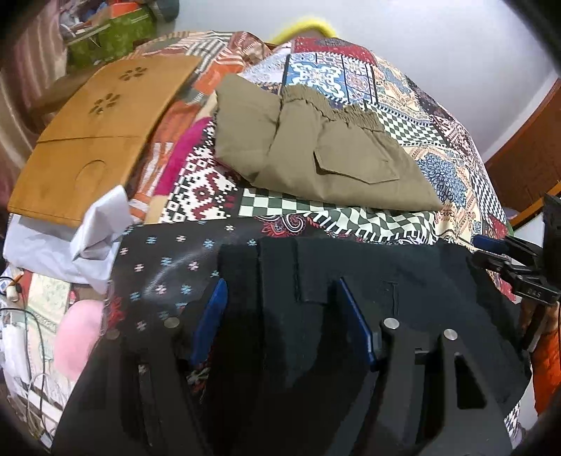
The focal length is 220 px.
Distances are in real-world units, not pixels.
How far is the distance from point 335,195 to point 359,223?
40mm

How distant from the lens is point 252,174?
0.219 metres

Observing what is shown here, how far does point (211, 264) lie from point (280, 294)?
5.5 cm

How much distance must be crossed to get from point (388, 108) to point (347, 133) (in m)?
0.267

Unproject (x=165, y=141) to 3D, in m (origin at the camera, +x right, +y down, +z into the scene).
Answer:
(-0.209, -0.154, 0.327)

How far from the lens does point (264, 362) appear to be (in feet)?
0.292

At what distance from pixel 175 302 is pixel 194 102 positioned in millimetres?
489

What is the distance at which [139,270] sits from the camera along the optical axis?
120 millimetres

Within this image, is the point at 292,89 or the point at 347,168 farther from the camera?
the point at 292,89

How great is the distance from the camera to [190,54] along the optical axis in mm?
459

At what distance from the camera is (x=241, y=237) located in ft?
0.508

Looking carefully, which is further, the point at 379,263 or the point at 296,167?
the point at 296,167

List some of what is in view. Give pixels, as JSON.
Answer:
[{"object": "wooden lap table", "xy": [97, 134]}]

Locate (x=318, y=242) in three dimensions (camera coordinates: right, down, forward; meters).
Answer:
(0.023, 0.010, 0.134)

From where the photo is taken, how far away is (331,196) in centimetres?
22.3

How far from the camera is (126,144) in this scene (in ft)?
0.857

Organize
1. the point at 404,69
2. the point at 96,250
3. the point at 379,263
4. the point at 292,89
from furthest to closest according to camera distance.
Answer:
the point at 404,69
the point at 292,89
the point at 96,250
the point at 379,263

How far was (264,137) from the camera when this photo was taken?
231mm
